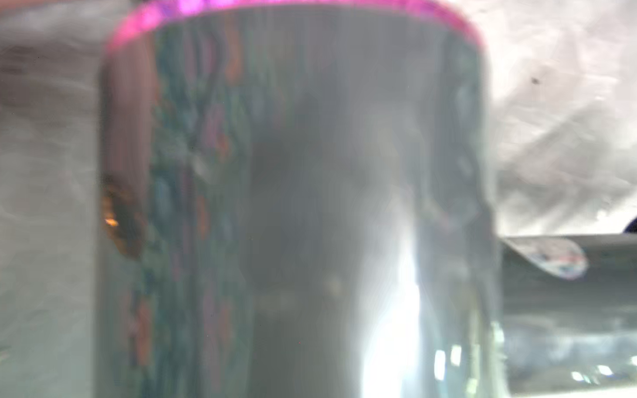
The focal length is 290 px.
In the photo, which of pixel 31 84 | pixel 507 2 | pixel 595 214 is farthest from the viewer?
pixel 595 214

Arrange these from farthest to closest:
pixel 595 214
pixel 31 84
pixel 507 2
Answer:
pixel 595 214, pixel 507 2, pixel 31 84

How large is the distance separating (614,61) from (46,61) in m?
0.247

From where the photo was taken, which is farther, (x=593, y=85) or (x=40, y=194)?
(x=593, y=85)

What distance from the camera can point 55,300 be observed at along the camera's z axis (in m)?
0.096

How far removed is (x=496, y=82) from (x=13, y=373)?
0.704ft

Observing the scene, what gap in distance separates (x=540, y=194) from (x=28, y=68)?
0.212m

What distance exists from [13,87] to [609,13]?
0.841 ft

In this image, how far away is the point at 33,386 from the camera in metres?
0.095

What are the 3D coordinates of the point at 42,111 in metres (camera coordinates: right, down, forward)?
(-0.090, -0.027, 0.092)

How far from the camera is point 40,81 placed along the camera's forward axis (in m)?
0.091

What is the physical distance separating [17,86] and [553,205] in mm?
224

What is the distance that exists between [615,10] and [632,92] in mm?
40

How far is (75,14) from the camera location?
0.303ft

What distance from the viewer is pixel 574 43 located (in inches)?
5.76

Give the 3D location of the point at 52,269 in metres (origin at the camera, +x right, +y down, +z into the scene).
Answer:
(-0.090, 0.022, 0.095)

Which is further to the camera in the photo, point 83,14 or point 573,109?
point 573,109

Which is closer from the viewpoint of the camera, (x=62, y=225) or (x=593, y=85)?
(x=62, y=225)

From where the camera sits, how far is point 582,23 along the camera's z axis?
14.7 cm

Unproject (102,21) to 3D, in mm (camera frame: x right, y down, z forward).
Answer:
(-72, -56, 94)

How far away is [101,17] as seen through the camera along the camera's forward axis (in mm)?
94

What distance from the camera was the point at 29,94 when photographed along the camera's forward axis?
91 millimetres

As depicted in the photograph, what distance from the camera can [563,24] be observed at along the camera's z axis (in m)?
0.144
